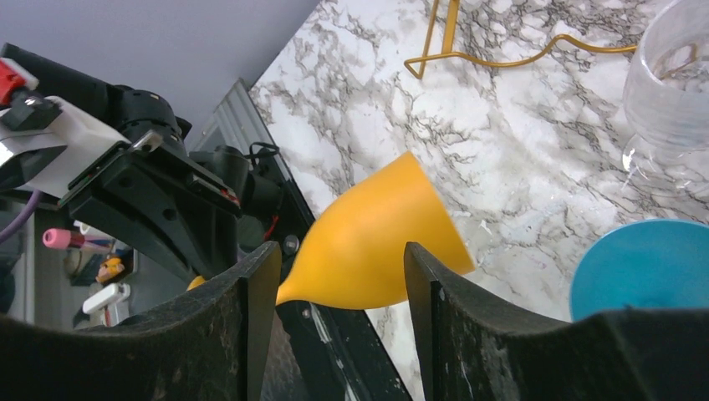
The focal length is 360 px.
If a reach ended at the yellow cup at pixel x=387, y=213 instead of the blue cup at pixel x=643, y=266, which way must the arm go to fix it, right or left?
right

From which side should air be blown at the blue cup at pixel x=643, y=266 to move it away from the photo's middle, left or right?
left

